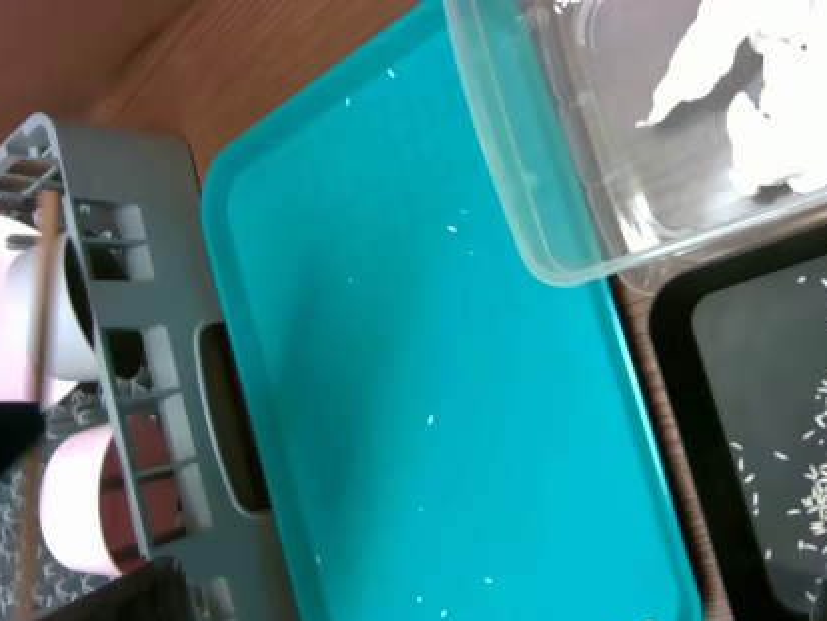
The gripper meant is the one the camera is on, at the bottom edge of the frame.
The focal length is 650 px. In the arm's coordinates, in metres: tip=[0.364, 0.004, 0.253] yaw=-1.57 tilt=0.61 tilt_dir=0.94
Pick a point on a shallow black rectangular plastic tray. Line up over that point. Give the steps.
Shallow black rectangular plastic tray: pixel (748, 342)
Going straight down, the gripper lands at: (759, 389)
Gap right in the image ≈ -0.006 m
Gap up in the image ≈ 0.023 m
Image right, in the arm's axes = (cos(yaw), sin(yaw)) = (cos(-1.57), sin(-1.57)) = (0.001, -1.000)
Image up, in the arm's axes = (-sin(yaw), cos(yaw)) = (1.000, 0.001)
Move = gap right · image right + gap up · image up = -0.006 · (0.001, -1.000) + 0.023 · (1.000, 0.001) = (0.023, 0.006) m
Target = tip + move = (0.364, 0.004) + (0.023, 0.006) = (0.387, 0.010) m
Distance to move = √(0.023² + 0.006²) = 0.024 m
Already lined up (within 0.02 m)? 0.024 ≥ 0.02, so no
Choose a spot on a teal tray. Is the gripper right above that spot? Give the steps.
Teal tray: pixel (472, 502)
Going straight down, the gripper lands at: (759, 389)
Gap right in the image ≈ -0.168 m
Gap up in the image ≈ -0.084 m
Image right, in the arm's axes = (cos(yaw), sin(yaw)) = (cos(-1.57), sin(-1.57)) = (0.001, -1.000)
Image up, in the arm's axes = (-sin(yaw), cos(yaw)) = (1.000, 0.001)
Move = gap right · image right + gap up · image up = -0.168 · (0.001, -1.000) + (-0.084) · (1.000, 0.001) = (-0.084, 0.168) m
Target = tip + move = (0.364, 0.004) + (-0.084, 0.168) = (0.280, 0.172) m
Distance to move = √((-0.084)² + 0.168²) = 0.188 m
Lined up (within 0.02 m)? 0.188 ≥ 0.02, so no
